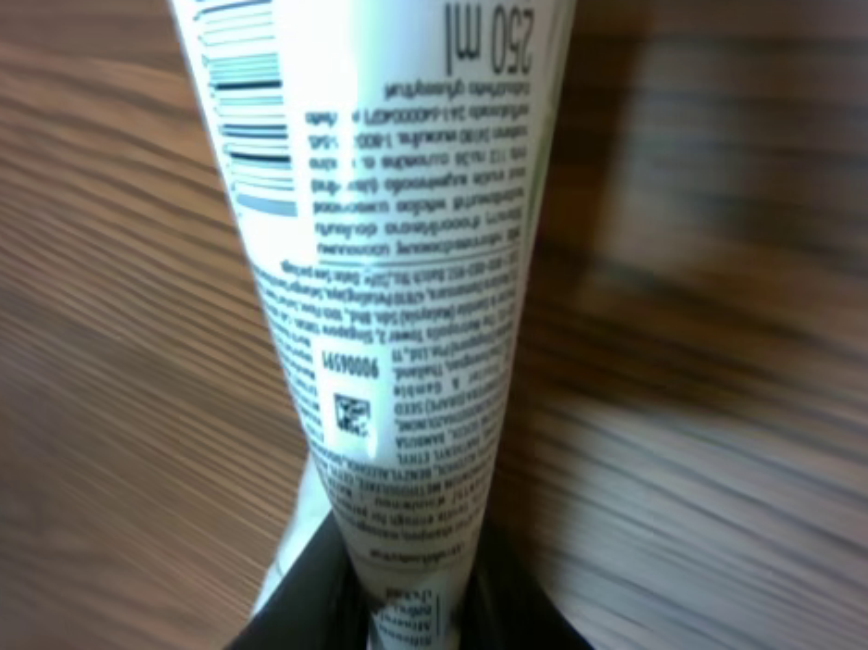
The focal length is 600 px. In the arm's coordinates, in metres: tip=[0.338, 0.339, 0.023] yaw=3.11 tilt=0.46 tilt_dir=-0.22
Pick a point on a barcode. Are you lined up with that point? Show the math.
Barcode: pixel (234, 17)
Spot straight below the gripper: (480, 436)
Offset right in the image ~ -0.012 m
Offset up in the image ~ 0.073 m
Image right, in the arm's axes = (cos(yaw), sin(yaw)) = (cos(3.11), sin(3.11)) = (-1.000, 0.032)
Image up, in the arm's axes = (-sin(yaw), cos(yaw)) = (-0.032, -1.000)
Move = offset right * image right + offset up * image up = -0.012 * (-1.000, 0.032) + 0.073 * (-0.032, -1.000) = (0.010, -0.073) m
Goal = tip + move = (0.338, 0.339) + (0.010, -0.073) = (0.348, 0.266) m
Distance to move = sqrt(0.010**2 + (-0.073)**2) = 0.074 m
Lined up (within 0.02 m)? 0.074 >= 0.02, so no
